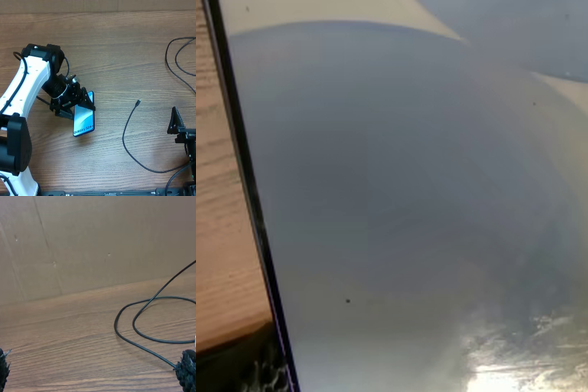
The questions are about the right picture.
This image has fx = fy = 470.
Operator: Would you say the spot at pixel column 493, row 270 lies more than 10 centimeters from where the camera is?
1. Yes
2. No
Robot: 2
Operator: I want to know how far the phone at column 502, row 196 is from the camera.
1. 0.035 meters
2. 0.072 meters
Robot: 2
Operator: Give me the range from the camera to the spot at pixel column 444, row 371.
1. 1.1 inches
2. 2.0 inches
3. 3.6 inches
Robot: 3
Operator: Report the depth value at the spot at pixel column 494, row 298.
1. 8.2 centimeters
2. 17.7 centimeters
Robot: 1
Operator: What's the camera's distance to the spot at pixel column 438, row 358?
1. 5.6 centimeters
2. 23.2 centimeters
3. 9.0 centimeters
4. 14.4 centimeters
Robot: 3
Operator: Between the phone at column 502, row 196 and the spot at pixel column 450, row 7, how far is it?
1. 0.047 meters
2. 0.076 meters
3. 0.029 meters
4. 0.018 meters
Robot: 3
